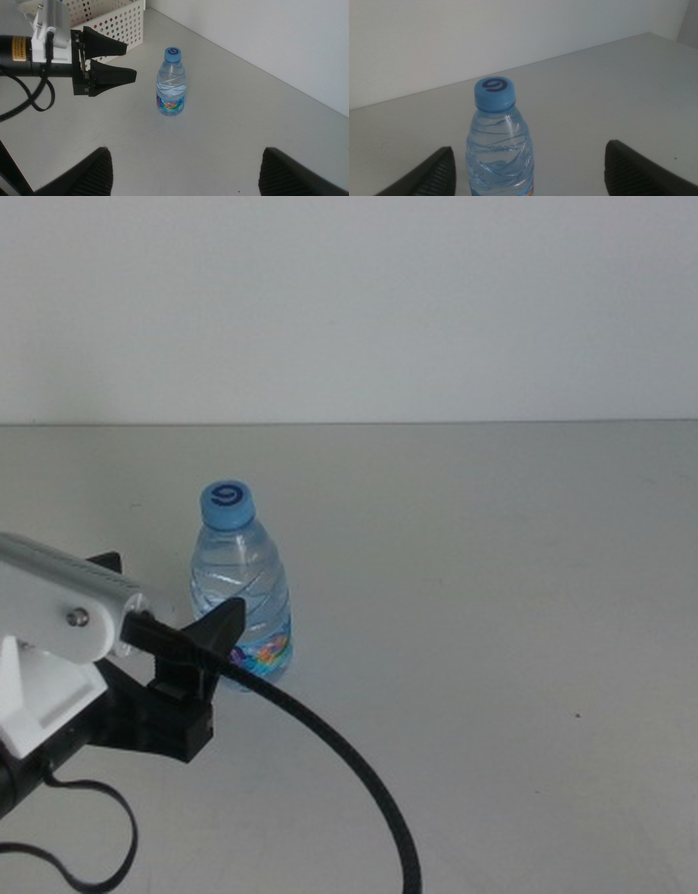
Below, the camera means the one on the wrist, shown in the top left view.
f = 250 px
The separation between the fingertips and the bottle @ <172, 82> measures 14 in.
